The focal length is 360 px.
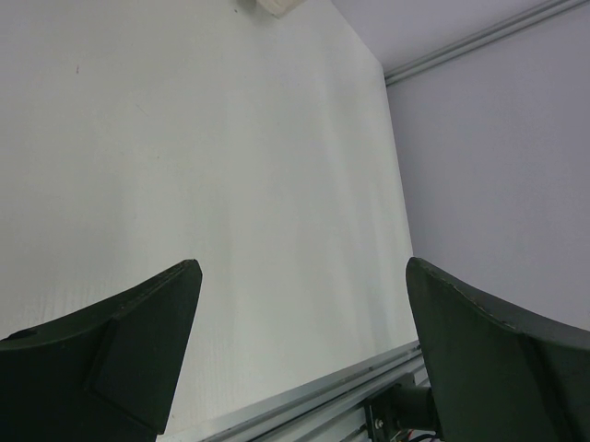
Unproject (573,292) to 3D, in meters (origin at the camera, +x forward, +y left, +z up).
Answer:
(0.713, -0.549, -0.142)

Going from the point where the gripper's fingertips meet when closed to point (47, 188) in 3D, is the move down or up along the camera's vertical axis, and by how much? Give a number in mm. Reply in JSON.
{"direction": "up", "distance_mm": 41}

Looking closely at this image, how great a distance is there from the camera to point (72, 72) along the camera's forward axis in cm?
26.2

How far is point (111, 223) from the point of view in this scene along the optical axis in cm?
26.4

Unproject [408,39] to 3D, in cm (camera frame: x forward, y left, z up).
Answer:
(87.7, -26.8, 44.9)

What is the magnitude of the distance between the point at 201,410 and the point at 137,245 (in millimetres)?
146

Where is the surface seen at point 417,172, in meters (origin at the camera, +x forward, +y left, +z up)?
(0.930, -0.304, 0.127)

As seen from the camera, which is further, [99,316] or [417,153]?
[417,153]

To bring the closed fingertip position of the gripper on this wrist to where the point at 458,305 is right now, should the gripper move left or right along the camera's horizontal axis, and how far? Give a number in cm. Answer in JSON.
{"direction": "right", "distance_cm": 4.3}

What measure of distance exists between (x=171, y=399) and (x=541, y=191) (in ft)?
2.851

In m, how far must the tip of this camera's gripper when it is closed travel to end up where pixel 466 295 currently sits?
0.067

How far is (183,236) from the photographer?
316 mm

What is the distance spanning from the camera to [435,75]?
93.9 centimetres

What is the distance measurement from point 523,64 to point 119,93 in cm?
88.9

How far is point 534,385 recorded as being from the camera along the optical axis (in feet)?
0.217

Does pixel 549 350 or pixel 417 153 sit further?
pixel 417 153

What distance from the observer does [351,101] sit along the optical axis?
0.719 meters

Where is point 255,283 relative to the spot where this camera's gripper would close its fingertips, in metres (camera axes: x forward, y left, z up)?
(0.232, 0.047, -0.046)

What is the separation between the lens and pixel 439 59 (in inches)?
36.32

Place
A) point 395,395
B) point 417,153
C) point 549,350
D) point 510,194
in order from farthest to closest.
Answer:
point 417,153, point 510,194, point 395,395, point 549,350

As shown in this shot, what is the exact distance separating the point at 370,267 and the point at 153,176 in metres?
0.428

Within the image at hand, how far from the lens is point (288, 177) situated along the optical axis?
473 mm

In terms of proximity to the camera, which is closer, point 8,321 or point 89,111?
point 8,321

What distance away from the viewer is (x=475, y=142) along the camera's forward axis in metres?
0.860

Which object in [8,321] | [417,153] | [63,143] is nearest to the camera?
[8,321]

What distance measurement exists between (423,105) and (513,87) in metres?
0.206

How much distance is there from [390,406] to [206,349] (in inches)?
14.51
